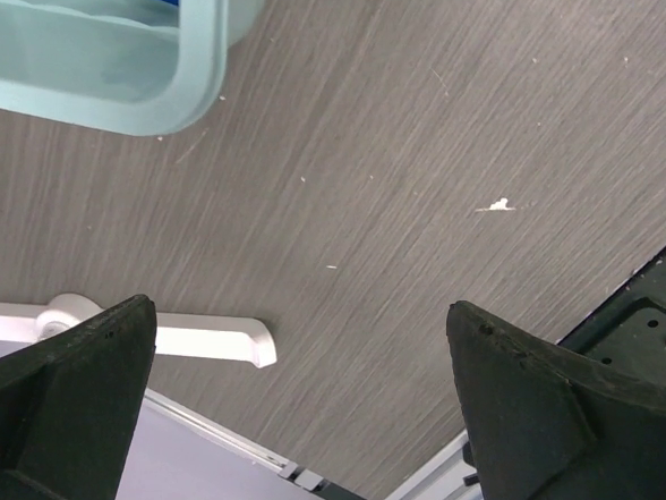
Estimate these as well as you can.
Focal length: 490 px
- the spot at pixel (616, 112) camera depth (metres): 0.278
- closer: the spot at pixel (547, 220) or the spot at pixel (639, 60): spot at pixel (639, 60)
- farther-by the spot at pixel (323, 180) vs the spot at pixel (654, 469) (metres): 0.262
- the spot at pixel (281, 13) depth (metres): 0.277
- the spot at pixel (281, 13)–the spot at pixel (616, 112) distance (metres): 0.196
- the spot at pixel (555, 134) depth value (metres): 0.288
